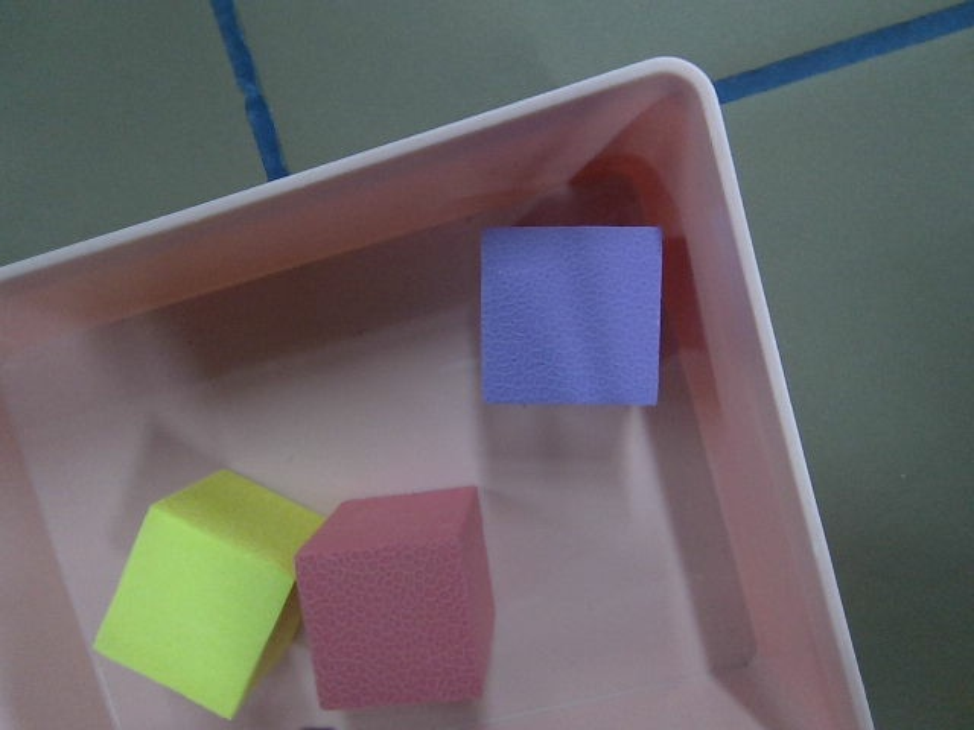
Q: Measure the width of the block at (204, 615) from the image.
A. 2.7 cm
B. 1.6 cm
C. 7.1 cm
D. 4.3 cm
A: C
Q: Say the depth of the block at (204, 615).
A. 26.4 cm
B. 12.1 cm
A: A
